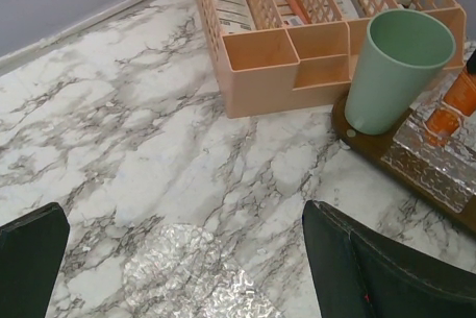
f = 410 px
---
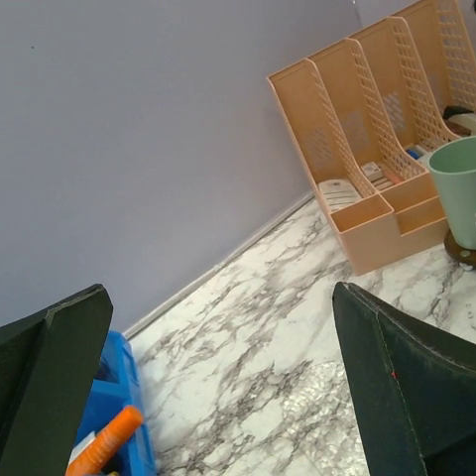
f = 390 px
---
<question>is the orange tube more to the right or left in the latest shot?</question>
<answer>left</answer>
